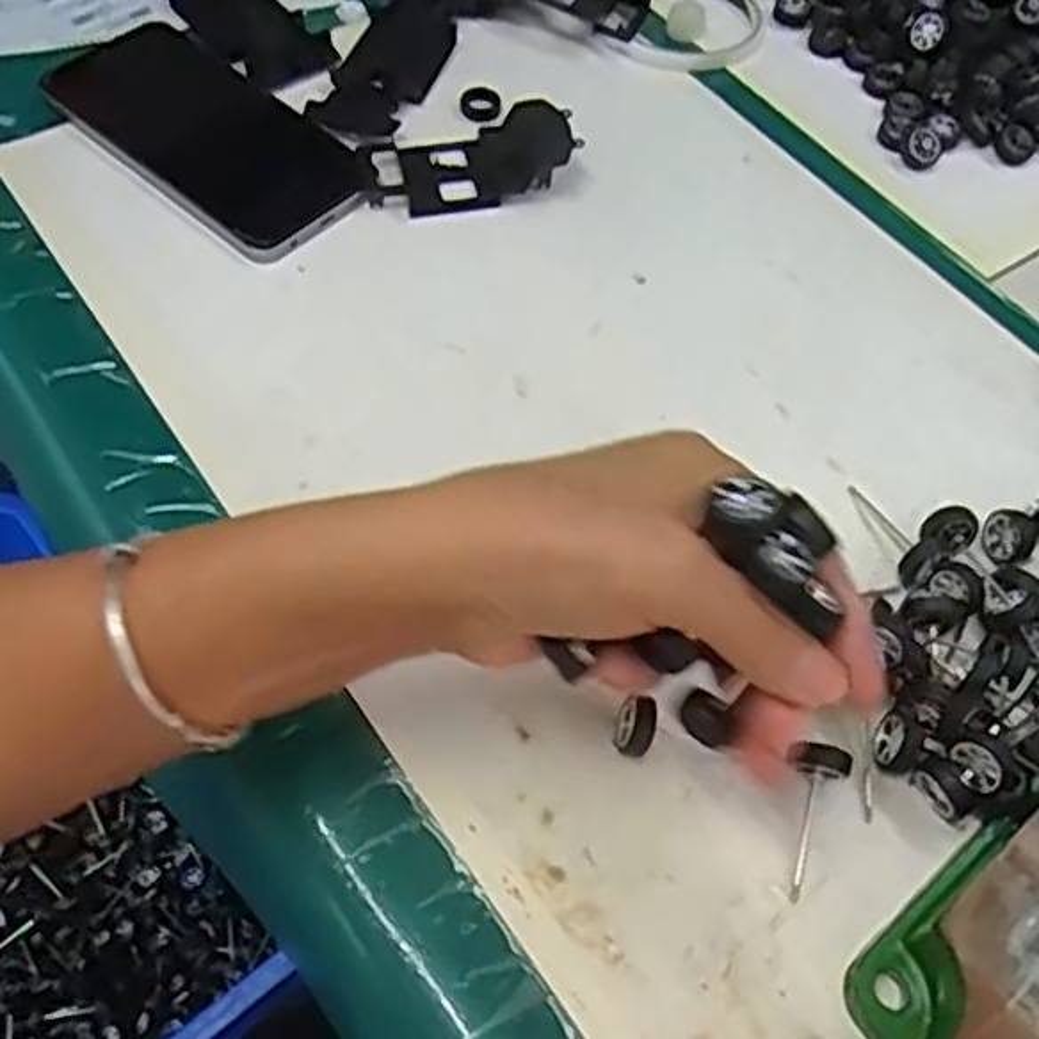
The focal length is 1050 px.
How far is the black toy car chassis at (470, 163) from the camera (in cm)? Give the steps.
Opposite edges: (368, 200), (581, 139)
Actual size parallel to the image plane ~ 10.0 cm
Size in the image = sqrt((581 - 368)**2 + (200 - 139)**2) = 222 px
Distance = focal length * actual size / size in the image = 1050 * 10.0 / 222 = 47.3 cm
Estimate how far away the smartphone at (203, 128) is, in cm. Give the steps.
Opposite edges: (91, 47), (328, 225)
Actual size parallel to the image plane ~ 13.8 cm
Size in the image = sqrt((328 - 91)**2 + (225 - 47)**2) = 296 px
Distance = focal length * actual size / size in the image = 1050 * 13.8 / 296 = 49.0 cm
